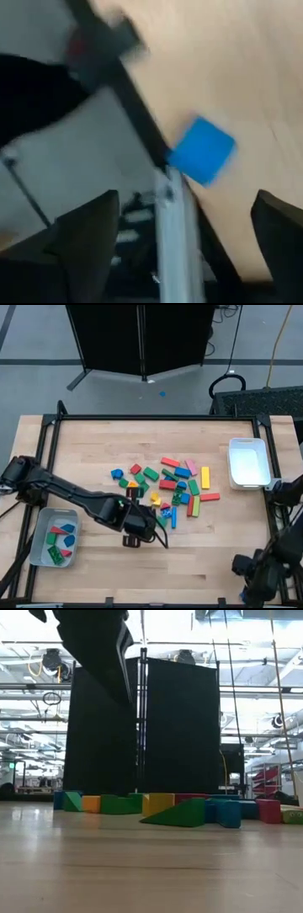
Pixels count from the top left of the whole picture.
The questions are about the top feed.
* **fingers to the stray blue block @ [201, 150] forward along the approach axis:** 62 millimetres
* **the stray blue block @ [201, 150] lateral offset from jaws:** right 13 millimetres
